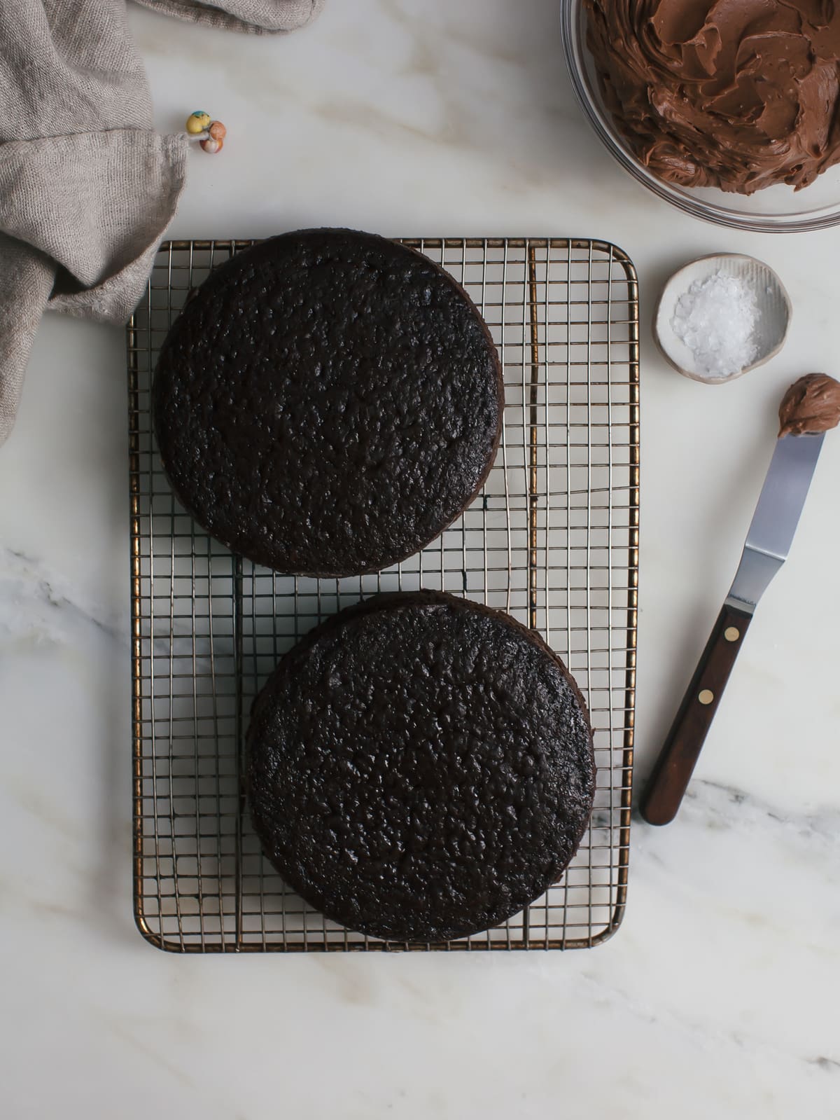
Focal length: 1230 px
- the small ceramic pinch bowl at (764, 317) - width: 2.4 inches.
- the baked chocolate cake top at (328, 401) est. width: 5.6 inches.
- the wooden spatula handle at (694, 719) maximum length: 4.0 inches.
